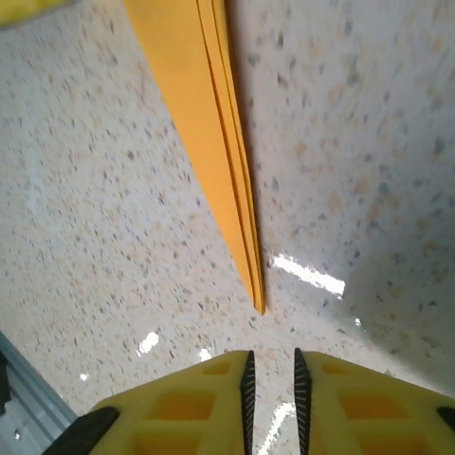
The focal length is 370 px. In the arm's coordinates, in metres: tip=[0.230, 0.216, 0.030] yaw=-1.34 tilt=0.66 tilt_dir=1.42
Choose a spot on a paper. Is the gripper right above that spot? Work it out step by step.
Paper: pixel (183, 33)
Spot straight below the gripper: (321, 331)
Gap right in the picture ≈ -0.049 m
Gap up in the picture ≈ 0.090 m
Picture right, in the arm's axes = (cos(yaw), sin(yaw)) = (cos(-1.34), sin(-1.34)) = (0.229, -0.973)
Picture up, in the arm's axes = (-sin(yaw), cos(yaw)) = (0.973, 0.229)
Move = gap right * picture right + gap up * picture up = -0.049 * (0.229, -0.973) + 0.090 * (0.973, 0.229) = (0.076, 0.068) m
New position = tip + move = (0.230, 0.216) + (0.076, 0.068) = (0.306, 0.284) m
Length of the move = sqrt(0.076^2 + 0.068^2) = 0.102 m
Lined up (within 0.02 m)? 0.102 >= 0.02, so no
